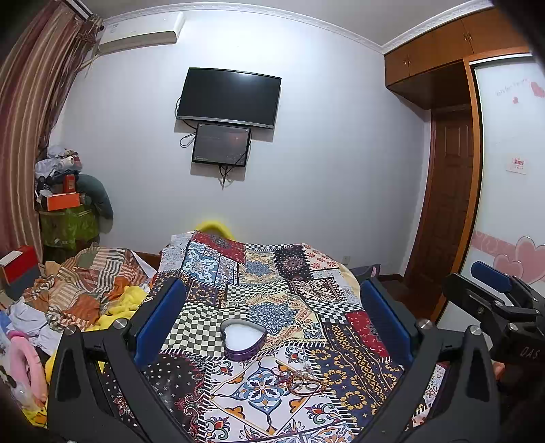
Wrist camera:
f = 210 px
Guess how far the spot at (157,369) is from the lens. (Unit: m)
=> Roughly 0.27 m
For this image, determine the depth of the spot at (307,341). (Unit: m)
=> Roughly 0.39 m
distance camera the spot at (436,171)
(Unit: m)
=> Roughly 1.66 m
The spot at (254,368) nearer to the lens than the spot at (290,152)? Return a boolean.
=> True
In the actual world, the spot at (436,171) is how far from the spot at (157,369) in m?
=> Roughly 2.49 m
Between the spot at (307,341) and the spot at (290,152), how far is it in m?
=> Roughly 1.41 m
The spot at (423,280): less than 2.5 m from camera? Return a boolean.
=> True
